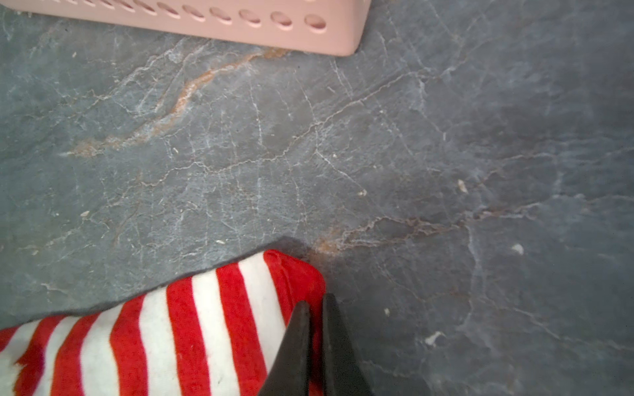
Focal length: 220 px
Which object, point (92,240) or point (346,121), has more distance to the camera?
point (92,240)
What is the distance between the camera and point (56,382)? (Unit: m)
0.114 meters
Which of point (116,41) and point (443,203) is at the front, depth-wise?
point (443,203)
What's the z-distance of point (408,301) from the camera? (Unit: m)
0.095 meters
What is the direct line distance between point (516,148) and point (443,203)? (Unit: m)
0.035 meters
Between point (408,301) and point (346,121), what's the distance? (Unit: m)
0.081 meters
